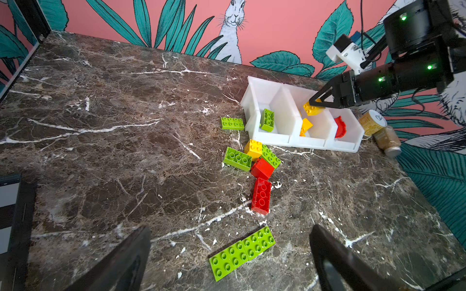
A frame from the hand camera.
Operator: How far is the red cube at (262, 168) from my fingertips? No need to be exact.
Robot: 11 inches
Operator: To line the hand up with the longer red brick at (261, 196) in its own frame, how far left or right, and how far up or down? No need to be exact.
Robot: right 3 inches; down 7 inches
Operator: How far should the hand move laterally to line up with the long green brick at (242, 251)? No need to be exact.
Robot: right 1 inch
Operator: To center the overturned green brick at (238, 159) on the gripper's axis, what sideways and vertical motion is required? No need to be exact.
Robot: right 1 inch, down 5 inches
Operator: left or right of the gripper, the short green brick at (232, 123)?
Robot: right
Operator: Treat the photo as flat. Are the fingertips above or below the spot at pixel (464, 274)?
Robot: above
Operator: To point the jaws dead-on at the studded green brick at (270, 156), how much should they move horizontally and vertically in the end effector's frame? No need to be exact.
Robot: right 5 inches; down 5 inches
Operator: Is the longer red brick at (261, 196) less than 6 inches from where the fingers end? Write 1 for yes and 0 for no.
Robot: 0
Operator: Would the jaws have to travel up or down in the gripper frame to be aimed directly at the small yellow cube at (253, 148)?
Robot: down
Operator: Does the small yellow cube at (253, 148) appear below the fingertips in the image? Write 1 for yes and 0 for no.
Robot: 0
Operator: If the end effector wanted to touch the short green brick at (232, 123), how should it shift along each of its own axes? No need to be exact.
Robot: right 1 inch; down 3 inches; forward 14 inches
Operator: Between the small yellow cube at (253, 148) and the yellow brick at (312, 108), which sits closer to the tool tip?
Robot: the small yellow cube
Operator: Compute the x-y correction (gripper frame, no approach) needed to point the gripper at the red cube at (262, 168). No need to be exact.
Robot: right 3 inches; down 5 inches
